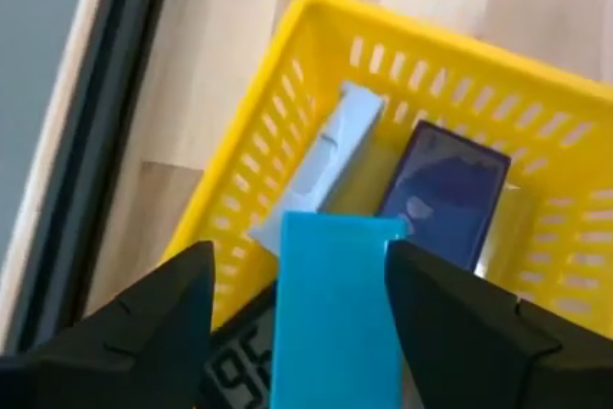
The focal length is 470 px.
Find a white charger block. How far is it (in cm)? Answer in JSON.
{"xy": [333, 151], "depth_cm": 15.2}
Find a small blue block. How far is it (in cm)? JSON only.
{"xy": [335, 378], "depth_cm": 11.8}
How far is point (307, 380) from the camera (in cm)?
11.7
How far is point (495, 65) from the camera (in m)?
0.128
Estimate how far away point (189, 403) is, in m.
0.083
